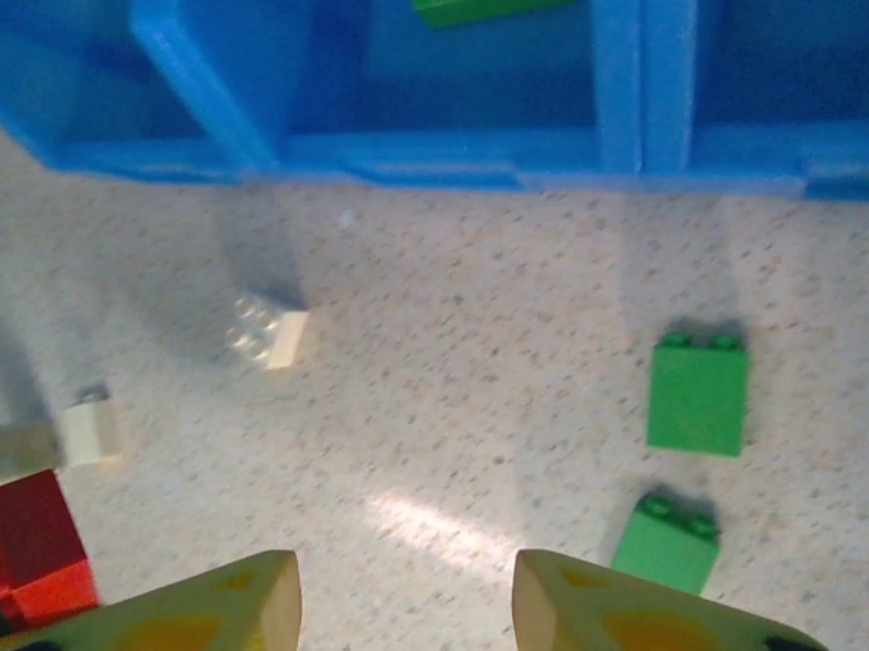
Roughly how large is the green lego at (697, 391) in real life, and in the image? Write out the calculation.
Real size ≈ 3.7 cm
Opposite edges: (694, 450), (701, 348)
Apparent size = √((701 − 694)² + (450 − 348)²) = 102 px
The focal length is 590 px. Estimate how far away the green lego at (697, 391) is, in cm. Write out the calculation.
Depth = focal length × real size / apparent size = 590 × 3.7 / 102 = 21.4 cm
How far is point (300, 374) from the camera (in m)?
0.313
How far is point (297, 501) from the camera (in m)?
0.318
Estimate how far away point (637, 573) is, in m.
0.223
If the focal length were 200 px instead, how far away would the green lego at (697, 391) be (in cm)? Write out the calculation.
Depth = focal length × real size / apparent size = 200 × 3.7 / 102 = 7.3 cm
